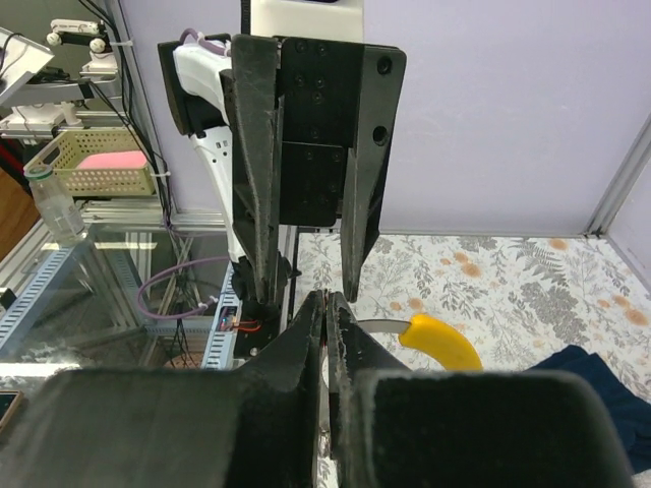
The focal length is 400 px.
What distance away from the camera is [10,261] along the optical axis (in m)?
0.80

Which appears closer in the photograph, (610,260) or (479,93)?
(479,93)

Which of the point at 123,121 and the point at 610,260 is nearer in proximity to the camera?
the point at 123,121

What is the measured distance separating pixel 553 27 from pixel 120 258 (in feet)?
3.04

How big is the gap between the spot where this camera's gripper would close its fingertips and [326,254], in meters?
0.69

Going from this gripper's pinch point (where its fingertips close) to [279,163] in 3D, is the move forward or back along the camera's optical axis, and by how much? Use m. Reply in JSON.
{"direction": "forward", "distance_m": 0.027}

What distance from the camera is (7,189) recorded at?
201.7 centimetres

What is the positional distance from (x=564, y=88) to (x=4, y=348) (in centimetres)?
109.1

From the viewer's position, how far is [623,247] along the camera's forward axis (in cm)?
88.1

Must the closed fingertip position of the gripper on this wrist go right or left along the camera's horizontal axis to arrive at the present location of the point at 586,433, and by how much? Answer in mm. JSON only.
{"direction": "right", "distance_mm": 21}

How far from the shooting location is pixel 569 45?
0.70m

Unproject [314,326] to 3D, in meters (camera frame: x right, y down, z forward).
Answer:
(-0.004, 0.021, 0.105)

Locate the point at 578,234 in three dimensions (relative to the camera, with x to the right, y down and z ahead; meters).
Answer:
(0.604, -0.035, 0.956)

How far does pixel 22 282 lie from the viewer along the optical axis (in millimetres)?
755

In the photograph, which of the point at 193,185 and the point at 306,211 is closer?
the point at 306,211

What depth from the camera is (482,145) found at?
0.83 metres

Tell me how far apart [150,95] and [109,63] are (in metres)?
1.07

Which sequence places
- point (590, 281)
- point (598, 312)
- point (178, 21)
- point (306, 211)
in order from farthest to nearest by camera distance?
point (590, 281) > point (598, 312) > point (178, 21) > point (306, 211)

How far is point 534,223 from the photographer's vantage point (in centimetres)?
95.9

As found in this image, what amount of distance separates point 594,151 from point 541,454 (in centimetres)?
99.9

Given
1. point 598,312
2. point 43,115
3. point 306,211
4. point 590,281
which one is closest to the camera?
point 306,211

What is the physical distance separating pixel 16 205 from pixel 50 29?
35.95 inches

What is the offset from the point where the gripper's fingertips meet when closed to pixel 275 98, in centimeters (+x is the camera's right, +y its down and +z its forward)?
(-2.3, -8.4, 2.3)

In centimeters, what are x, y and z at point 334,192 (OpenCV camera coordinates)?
(0.3, -3.1, 22.1)

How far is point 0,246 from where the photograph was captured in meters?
1.92

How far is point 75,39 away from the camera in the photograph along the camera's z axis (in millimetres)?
1581

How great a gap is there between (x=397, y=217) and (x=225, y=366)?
1.708 ft
